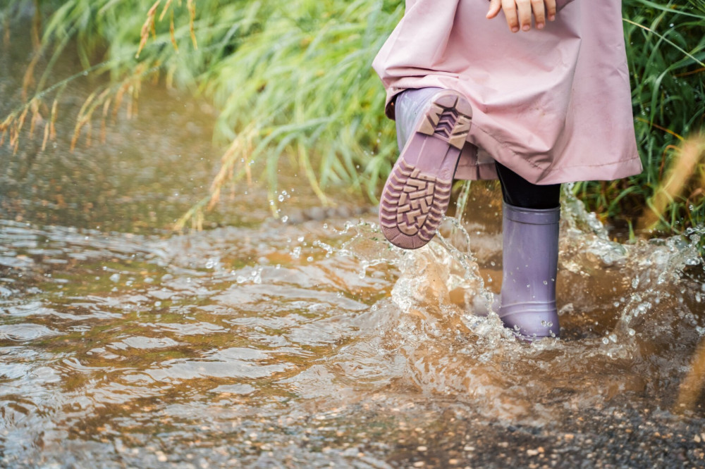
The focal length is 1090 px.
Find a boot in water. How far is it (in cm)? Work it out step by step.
Location: (423, 164)
Edges: (403, 247), (441, 89)
Size in pixels = √((441 - 403)² + (247 - 89)²) = 163 px
Physical size ≈ 18.5 cm
Depth = focal length × physical size / size in pixels = 1090 × 18.5 / 163 = 123.7 cm
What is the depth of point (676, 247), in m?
1.587
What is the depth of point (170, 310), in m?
1.526
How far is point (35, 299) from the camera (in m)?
1.532
